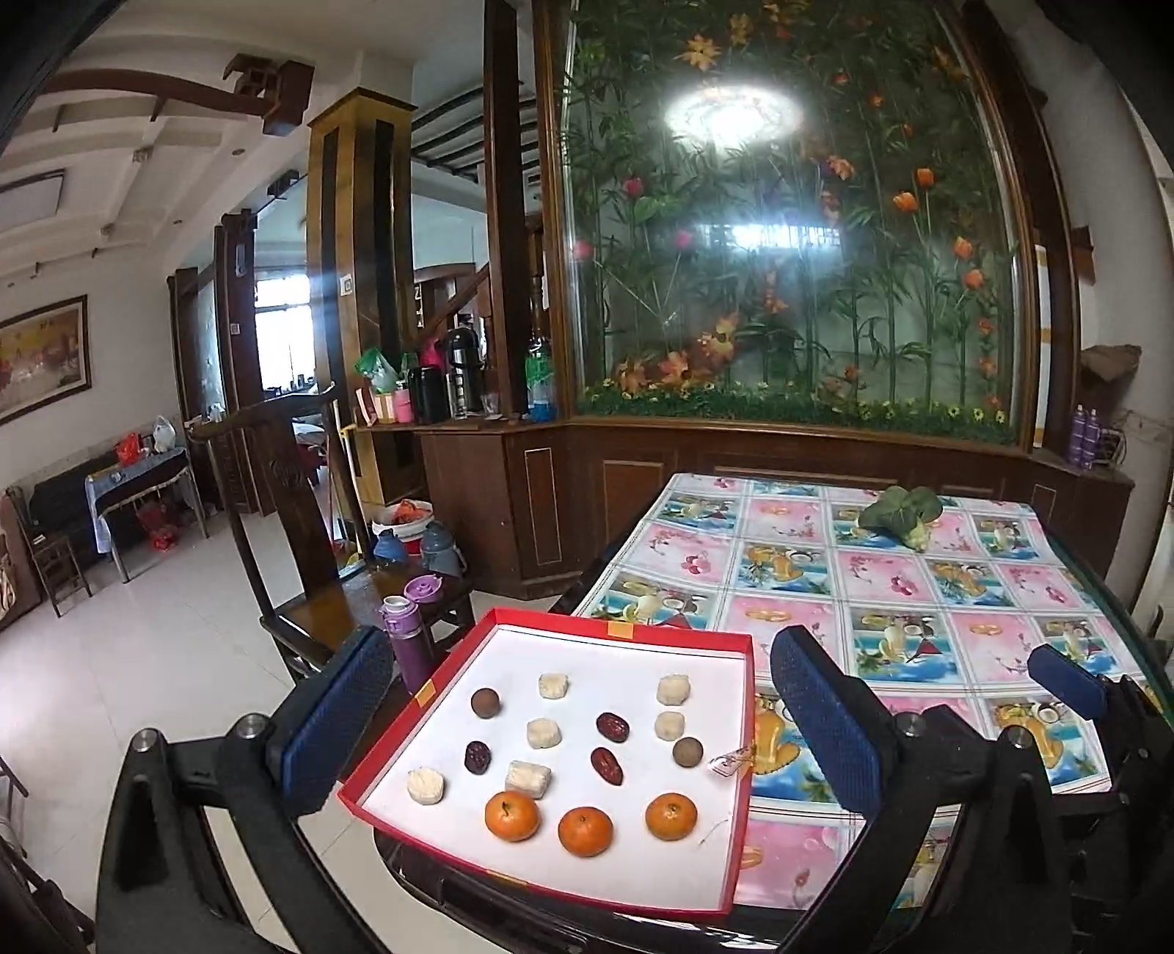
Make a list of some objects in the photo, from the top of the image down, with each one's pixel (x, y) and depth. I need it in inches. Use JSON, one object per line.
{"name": "green plastic bottle", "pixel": [539, 371], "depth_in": 63.0}
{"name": "black thermos", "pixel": [464, 383], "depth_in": 74.1}
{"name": "black thermos", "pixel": [427, 387], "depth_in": 66.8}
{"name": "green leafy vegetable", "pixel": [899, 513], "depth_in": 22.2}
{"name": "wooden chair", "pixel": [308, 628], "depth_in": 34.4}
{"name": "purple bottle", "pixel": [412, 641], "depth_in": 25.1}
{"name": "white food chunk", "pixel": [551, 685], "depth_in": 14.0}
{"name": "white food chunk", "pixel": [673, 690], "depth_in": 13.2}
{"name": "red shallow box", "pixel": [574, 697], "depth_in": 14.1}
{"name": "dried red date", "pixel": [612, 726], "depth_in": 12.1}
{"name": "white food chunk", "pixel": [669, 726], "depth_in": 11.9}
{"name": "white food chunk", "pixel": [542, 732], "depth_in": 11.9}
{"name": "dried red date", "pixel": [478, 756], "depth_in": 11.1}
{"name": "dried red date", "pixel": [602, 760], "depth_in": 10.9}
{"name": "white food chunk", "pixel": [531, 779], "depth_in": 10.0}
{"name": "white food chunk", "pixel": [425, 786], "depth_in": 10.0}

